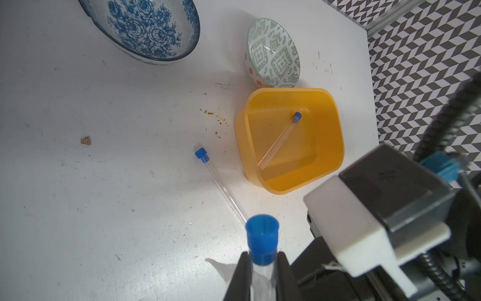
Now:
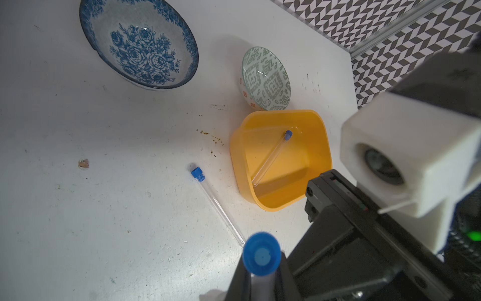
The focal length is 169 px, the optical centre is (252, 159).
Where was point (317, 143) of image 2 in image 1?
[328, 126]
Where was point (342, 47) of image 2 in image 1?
[357, 23]
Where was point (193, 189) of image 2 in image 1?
[197, 170]
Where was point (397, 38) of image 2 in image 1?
[420, 10]
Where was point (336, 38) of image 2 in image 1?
[351, 13]
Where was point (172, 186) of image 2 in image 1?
[176, 166]
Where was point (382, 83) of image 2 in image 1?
[401, 63]
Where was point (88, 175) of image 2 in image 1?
[90, 152]
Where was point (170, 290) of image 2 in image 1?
[176, 270]
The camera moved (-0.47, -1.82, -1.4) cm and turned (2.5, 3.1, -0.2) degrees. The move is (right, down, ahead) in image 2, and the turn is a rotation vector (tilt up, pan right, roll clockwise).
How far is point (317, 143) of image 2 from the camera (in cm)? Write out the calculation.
Match in image 1: (328, 126)
Lens distortion: small
With the camera's turn undone = (328, 126) rotated by (-2.5, -3.1, 0.2) degrees = (317, 134)
Shift in y = 134 - 143 = -9 px, too small to triangulate
Depth by eye ≈ 43.7 cm
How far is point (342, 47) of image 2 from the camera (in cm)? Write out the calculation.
Match in image 1: (357, 23)
Lens distortion: small, but non-square pixels can throw off triangulation
Depth by eye ≈ 68.6 cm
